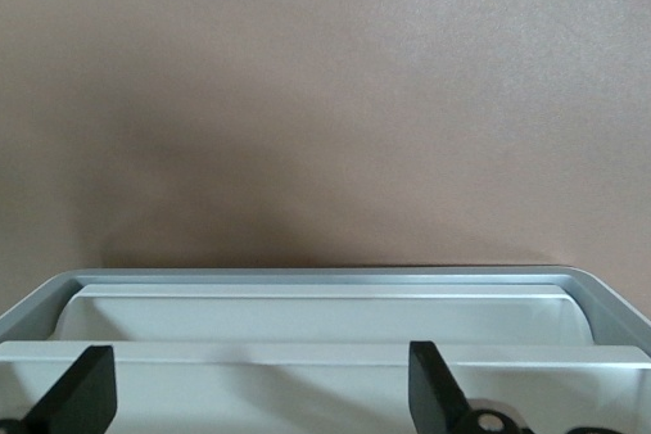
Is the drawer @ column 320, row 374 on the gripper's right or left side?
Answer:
right
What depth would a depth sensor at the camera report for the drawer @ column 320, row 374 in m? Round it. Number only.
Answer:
0.18
